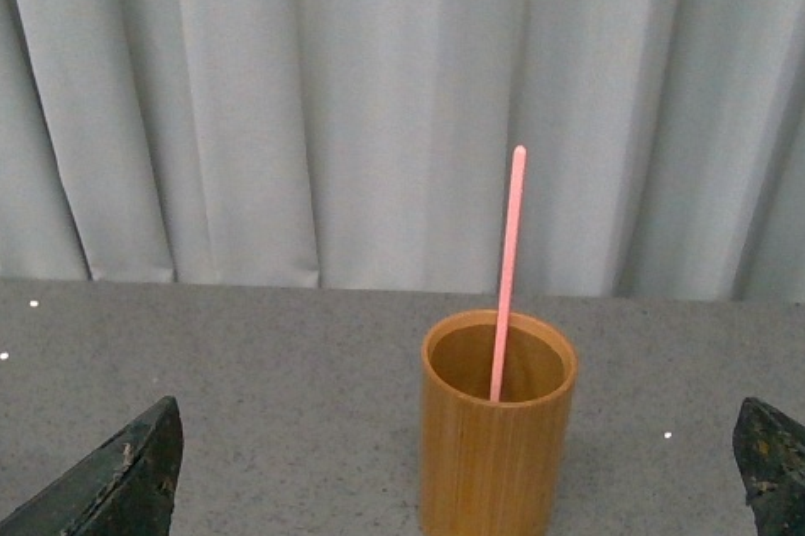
### Fingertips: closer than 0.7 meters to the salmon-pink chopstick? (yes/no)
Yes

